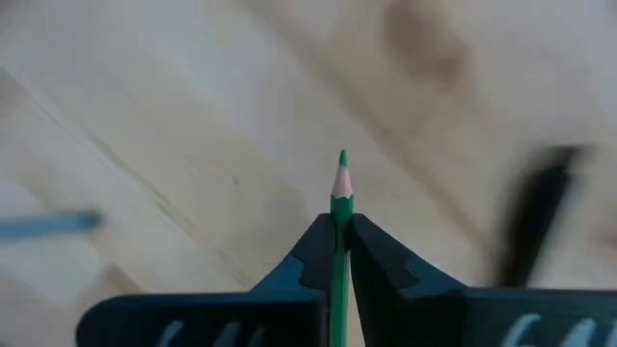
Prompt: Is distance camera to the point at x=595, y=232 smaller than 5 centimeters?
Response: no

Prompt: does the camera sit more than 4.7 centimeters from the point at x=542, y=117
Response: yes

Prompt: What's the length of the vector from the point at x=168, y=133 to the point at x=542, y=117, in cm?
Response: approx. 13.5 centimeters

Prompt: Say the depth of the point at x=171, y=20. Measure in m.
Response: approx. 0.106 meters

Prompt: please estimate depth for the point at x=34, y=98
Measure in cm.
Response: approx. 12.0 centimeters

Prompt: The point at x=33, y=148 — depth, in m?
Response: approx. 0.127 meters

